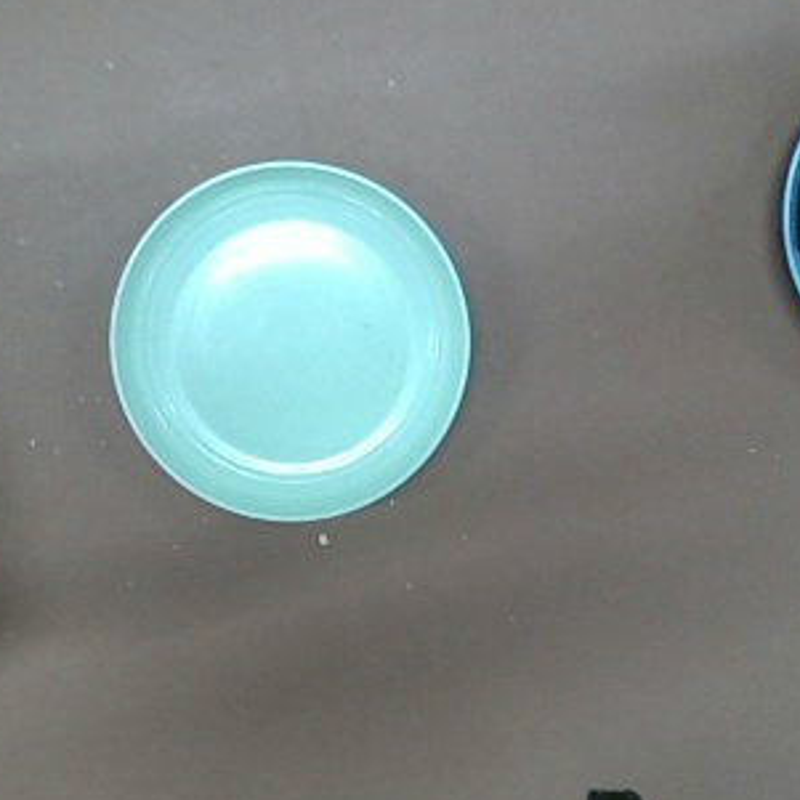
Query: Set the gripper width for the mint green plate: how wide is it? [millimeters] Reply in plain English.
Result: The physical width of the mint green plate comes out to 198 mm.
